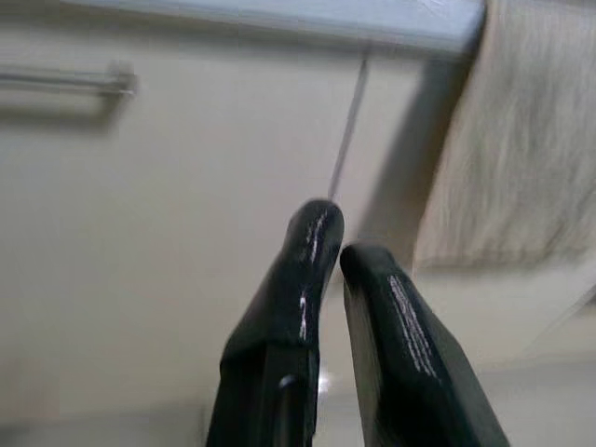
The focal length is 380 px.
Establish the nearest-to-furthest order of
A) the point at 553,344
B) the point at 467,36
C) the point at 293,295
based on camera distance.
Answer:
the point at 293,295 < the point at 467,36 < the point at 553,344

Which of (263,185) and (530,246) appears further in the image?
(530,246)

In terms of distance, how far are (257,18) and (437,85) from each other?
17.1cm

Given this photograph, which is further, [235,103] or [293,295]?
[235,103]

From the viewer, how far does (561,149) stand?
1.220 ft

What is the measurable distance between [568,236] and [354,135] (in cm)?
32.1

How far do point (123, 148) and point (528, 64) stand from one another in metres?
0.35

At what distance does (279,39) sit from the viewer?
290mm

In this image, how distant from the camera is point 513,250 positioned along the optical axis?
1.523 ft

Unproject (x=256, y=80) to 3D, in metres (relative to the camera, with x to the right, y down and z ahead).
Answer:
(-0.035, -0.118, 0.310)

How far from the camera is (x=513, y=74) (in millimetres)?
313

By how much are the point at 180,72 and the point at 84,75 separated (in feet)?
0.23

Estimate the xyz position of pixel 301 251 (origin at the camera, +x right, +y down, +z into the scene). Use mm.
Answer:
(1, 6, 84)

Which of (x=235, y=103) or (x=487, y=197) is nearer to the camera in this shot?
(x=235, y=103)

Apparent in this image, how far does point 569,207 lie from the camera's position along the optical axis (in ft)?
1.41

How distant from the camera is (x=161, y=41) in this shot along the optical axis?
0.28 metres

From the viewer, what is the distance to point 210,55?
0.948ft

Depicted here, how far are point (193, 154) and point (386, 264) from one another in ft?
0.99

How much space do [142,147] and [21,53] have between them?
104 mm

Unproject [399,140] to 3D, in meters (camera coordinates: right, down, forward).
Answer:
(0.101, -0.083, 0.375)

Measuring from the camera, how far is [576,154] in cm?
37.9

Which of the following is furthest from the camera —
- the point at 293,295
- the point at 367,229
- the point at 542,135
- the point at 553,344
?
the point at 553,344

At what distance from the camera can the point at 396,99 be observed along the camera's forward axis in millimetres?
343
